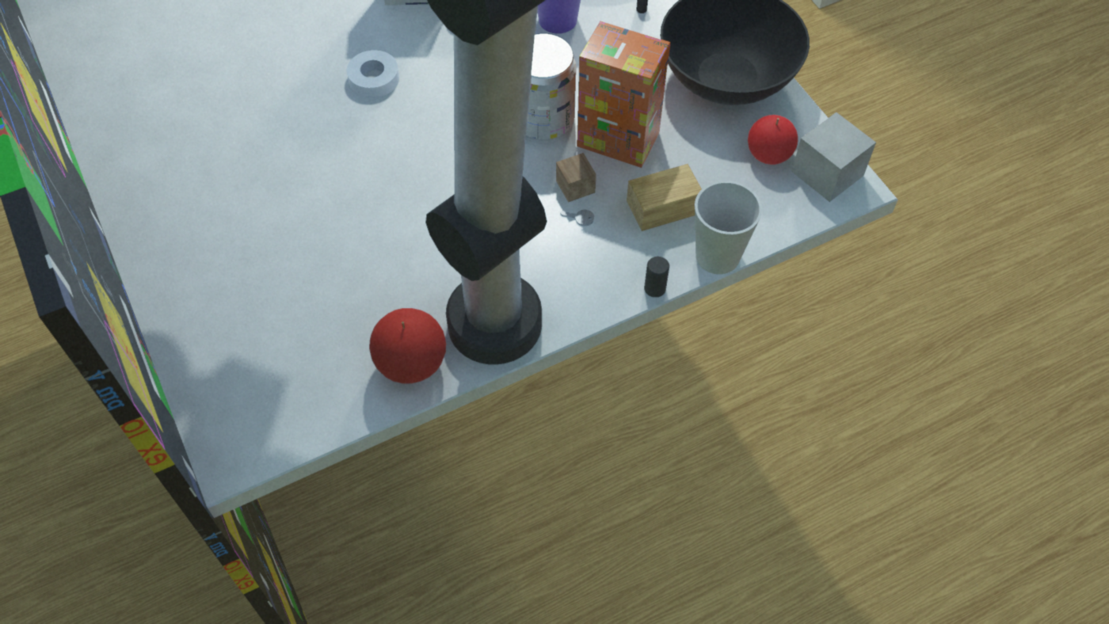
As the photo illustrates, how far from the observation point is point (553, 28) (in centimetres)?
153.1

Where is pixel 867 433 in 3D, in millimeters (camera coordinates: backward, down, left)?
(-2171, 235, -603)

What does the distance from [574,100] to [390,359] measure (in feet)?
1.425

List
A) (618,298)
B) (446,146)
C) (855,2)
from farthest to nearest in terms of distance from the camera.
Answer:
1. (855,2)
2. (446,146)
3. (618,298)

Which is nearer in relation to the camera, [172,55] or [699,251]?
[699,251]

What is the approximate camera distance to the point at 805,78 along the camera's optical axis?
266.4 centimetres

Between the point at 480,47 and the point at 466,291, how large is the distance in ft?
1.293

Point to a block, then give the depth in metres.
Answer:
(832, 157), 1.343 metres

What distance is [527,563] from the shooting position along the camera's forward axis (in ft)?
6.669

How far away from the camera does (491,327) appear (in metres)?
1.236

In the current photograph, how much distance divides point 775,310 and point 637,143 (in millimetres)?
1024

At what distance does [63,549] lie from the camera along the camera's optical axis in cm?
204.5

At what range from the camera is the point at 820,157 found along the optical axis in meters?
1.351

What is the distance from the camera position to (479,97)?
0.901 m

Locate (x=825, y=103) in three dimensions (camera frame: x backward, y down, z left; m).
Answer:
(-2.622, -0.487, -0.633)

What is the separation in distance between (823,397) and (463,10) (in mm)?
1581

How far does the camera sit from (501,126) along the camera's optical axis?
3.063 feet

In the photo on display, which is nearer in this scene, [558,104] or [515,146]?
[515,146]
